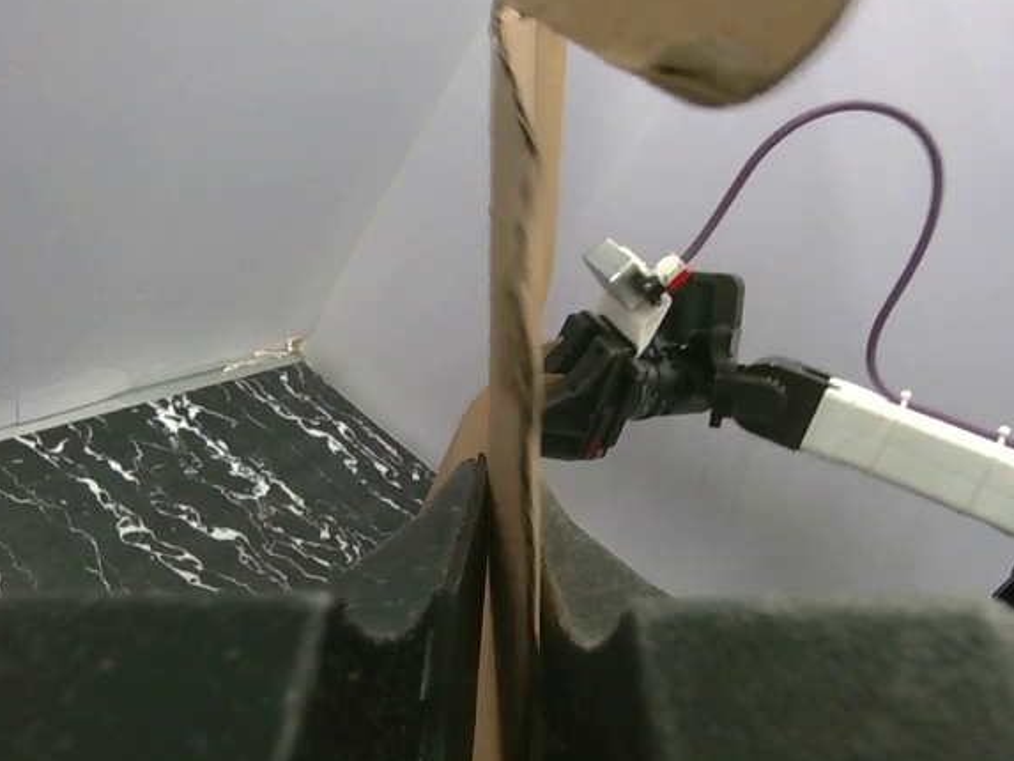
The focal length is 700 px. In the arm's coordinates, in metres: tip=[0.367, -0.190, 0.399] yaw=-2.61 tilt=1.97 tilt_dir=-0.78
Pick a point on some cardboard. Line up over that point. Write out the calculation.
Cardboard: pixel (708, 30)
Going straight down, the gripper lands: below the image
Offset right in the image ~ -0.024 m
Offset up in the image ~ -0.058 m (measured parallel to the ground, though from here the point appears above the landing spot)
Image right, in the arm's axes = (cos(yaw), sin(yaw)) = (cos(-2.61), sin(-2.61)) = (-0.862, -0.507)
Image up, in the arm's axes = (-sin(yaw), cos(yaw)) = (0.507, -0.862)
Move = offset right * image right + offset up * image up = -0.024 * (-0.862, -0.507) + (-0.058) * (0.507, -0.862) = (-0.009, 0.062) m
New position = tip + move = (0.367, -0.190) + (-0.009, 0.062) = (0.358, -0.128) m
Length of the move = sqrt((-0.009)**2 + 0.062**2) = 0.063 m
Lined up before moving (within 0.02 m)? 0.063 >= 0.02, so no
